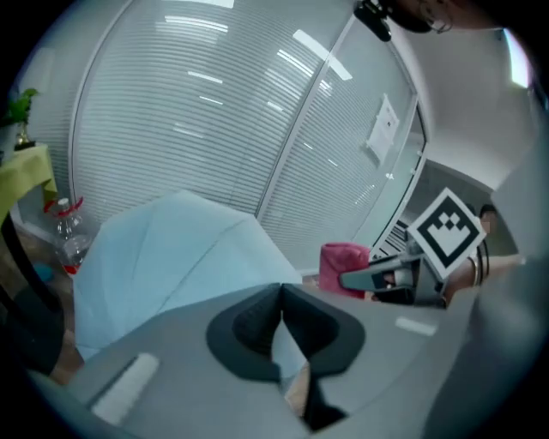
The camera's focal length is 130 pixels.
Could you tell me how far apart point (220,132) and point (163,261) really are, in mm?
about 541 millimetres
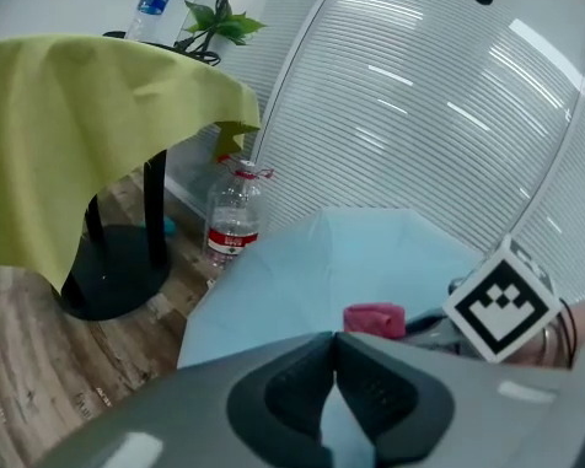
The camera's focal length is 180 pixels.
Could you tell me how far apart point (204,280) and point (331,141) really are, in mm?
about 791 millimetres
